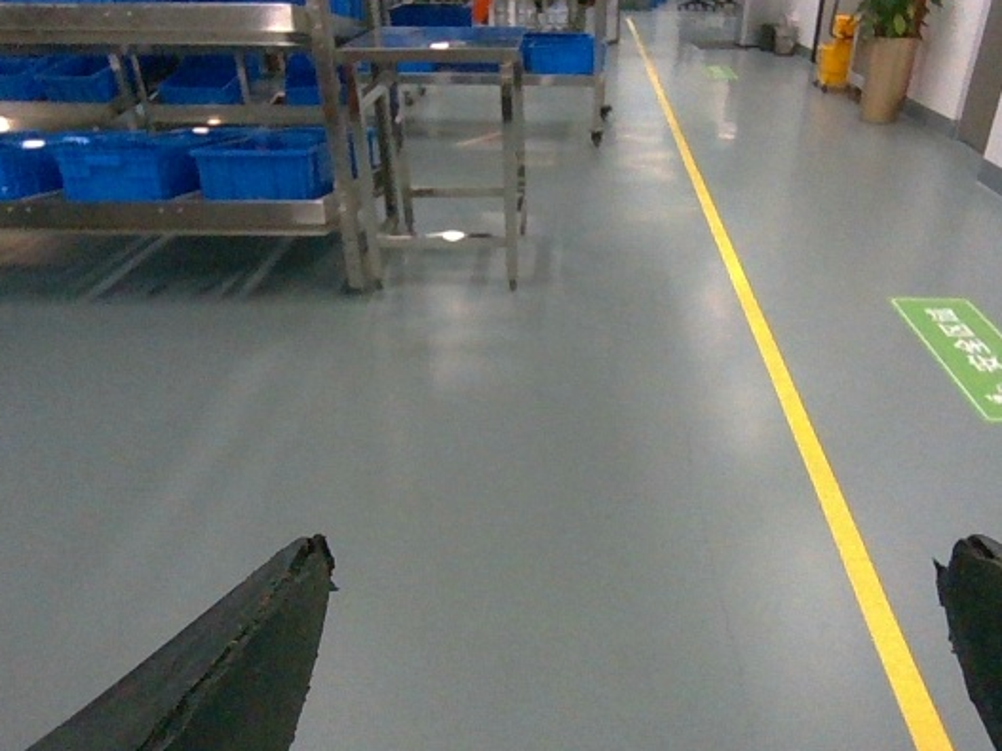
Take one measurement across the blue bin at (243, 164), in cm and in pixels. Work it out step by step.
Actual size ≈ 39.1 cm
Edges: (196, 164), (329, 164)
Size in the image = 329 - 196 = 133 px
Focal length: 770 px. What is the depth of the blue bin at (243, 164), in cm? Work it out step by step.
Distance = focal length * actual size / size in the image = 770 * 39.1 / 133 = 226.4 cm
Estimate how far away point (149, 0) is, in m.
2.276
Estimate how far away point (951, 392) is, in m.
2.081
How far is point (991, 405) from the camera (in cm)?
202.2
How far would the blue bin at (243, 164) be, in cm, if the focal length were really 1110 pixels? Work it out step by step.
Distance = focal length * actual size / size in the image = 1110 * 39.1 / 133 = 326.3 cm
